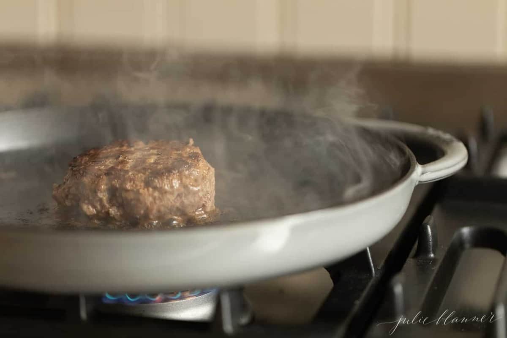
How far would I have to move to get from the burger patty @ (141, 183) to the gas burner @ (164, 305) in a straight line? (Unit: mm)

89 mm

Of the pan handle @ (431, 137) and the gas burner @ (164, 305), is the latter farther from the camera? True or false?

false

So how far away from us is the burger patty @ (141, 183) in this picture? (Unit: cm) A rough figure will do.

59 cm

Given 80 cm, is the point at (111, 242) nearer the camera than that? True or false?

true

